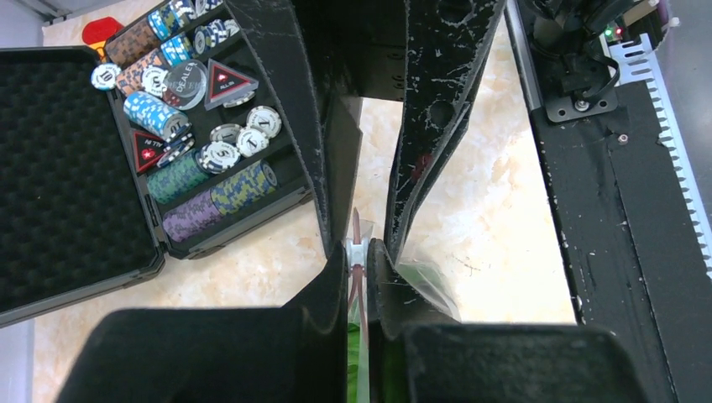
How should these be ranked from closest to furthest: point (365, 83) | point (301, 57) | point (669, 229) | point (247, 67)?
point (301, 57)
point (365, 83)
point (669, 229)
point (247, 67)

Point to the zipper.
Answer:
[356,229]

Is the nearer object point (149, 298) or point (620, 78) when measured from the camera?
point (620, 78)

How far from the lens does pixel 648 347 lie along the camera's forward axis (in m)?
0.341

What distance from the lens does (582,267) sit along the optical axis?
0.365 meters

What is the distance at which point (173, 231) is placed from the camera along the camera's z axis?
40.8 cm

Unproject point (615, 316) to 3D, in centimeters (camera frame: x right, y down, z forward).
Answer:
(24.8, 11.3, 35.2)

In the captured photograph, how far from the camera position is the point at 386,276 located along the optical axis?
4.12 inches

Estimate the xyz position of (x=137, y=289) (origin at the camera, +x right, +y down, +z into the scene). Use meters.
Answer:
(-0.302, 0.118, 0.484)

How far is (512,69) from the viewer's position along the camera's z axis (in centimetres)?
41.3

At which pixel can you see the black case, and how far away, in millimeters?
[75,168], 439 millimeters

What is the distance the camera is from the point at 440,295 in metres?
0.396

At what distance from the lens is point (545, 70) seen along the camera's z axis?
394 millimetres

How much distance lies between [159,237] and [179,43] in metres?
0.239

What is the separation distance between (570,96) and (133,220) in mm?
521

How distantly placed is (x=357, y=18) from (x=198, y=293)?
44.2 cm

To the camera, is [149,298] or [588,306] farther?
[149,298]

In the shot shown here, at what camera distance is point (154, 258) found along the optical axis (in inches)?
16.45

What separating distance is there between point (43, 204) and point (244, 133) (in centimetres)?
24.3
